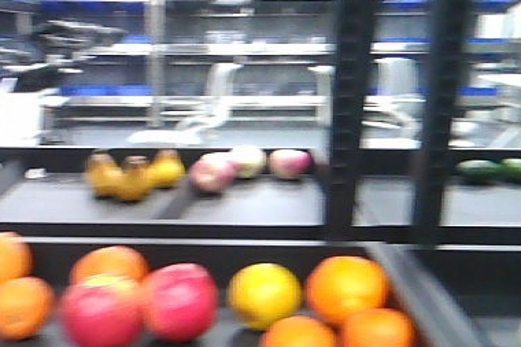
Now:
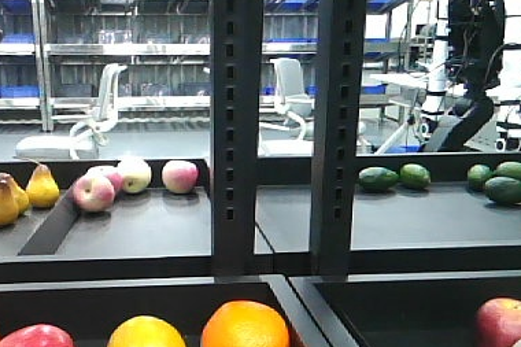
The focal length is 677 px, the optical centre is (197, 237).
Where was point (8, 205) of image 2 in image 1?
[138, 182]
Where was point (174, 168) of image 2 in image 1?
[284, 155]
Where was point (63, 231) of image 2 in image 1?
[184, 206]
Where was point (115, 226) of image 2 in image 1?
[230, 204]
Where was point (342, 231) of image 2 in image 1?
[437, 204]
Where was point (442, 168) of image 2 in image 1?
out of view
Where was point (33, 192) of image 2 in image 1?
[159, 173]
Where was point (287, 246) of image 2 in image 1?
[387, 220]
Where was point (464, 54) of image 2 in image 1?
out of view
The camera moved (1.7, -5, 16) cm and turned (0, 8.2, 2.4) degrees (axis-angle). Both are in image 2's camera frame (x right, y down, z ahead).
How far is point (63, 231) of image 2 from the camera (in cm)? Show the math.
In image 1: (184, 206)
Lens distortion: small
Corrected for the turn = (184, 206) rotated by (0, -8.2, -2.4) degrees = (85, 208)
Disparity in y = 208 - 231 = -23 px
Pixels from centre = 208 - 237 = -29 px
Depth = (focal length × move down - pixels from centre × move ahead) / disparity = (677 × (-5) - (-29) × 16) / (-23) = (-3385 - (-464)) / (-23) = -2921 / (-23) = 127.0 cm
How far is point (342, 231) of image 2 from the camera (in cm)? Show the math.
In image 1: (437, 204)
Lens distortion: small
Corrected for the turn = (437, 204) rotated by (0, -8.2, -2.4) degrees = (331, 198)
Disparity in y = 198 - 231 = -33 px
Pixels from centre = 198 - 237 = -39 px
Depth = (focal length × move down - pixels from centre × move ahead) / disparity = (677 × (-5) - (-39) × 16) / (-33) = (-3385 - (-624)) / (-33) = -2761 / (-33) = 83.7 cm
